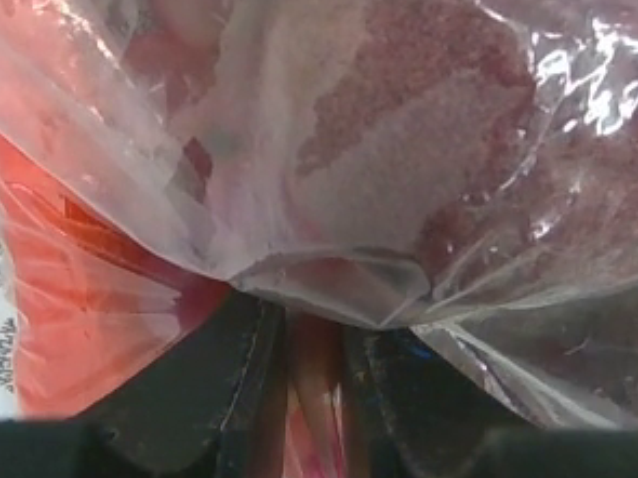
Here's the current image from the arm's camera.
Would you say pixel <273, 329> lies more than 20 cm from where the camera is?
[A] Yes
[B] No
=> B
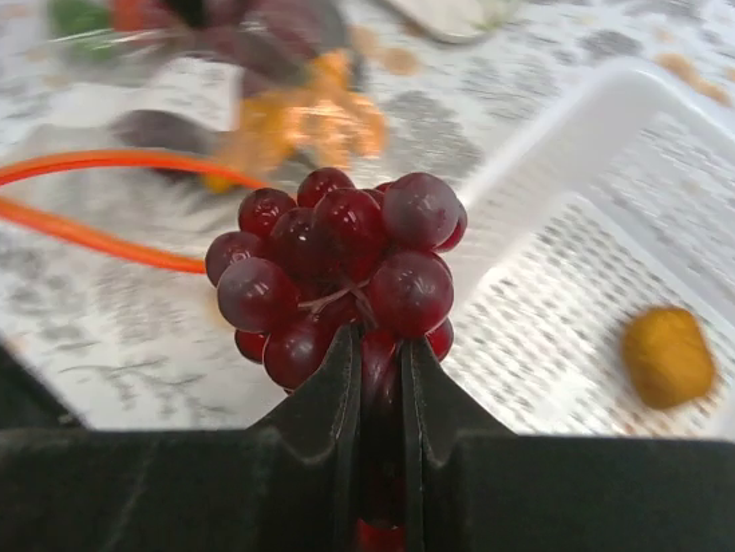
Would you say pixel <644, 131> lies more than 19 cm from where the camera is?
[A] Yes
[B] No
=> A
